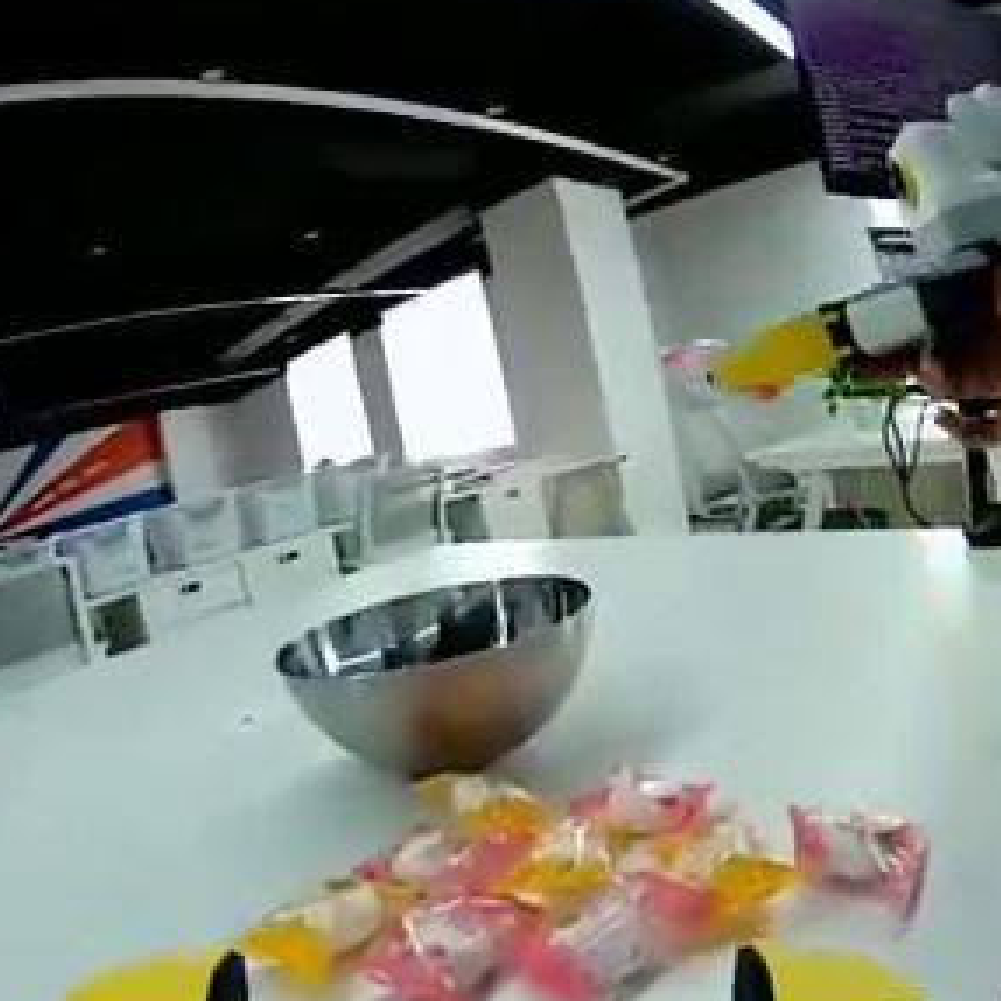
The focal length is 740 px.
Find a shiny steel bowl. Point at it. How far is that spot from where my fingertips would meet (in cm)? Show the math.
Where the fingertips would meet: at (471, 888), depth ≈ 12.4 cm
Shiny steel bowl: at (432, 680), depth ≈ 36.3 cm
Ahead = object depth − fingertip depth = 36.3 − 12.4 = 23.9 cm
Right of the fingertips ≈ -2.4 cm
Down from the fingertips ≈ -1.2 cm
Total distance = √(ahead² + right² + down²) = √(23.9² + (-2.4)² + (-1.2)²) = 24.1 cm
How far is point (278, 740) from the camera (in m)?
0.565
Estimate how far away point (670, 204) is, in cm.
473.2
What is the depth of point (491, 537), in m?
3.289
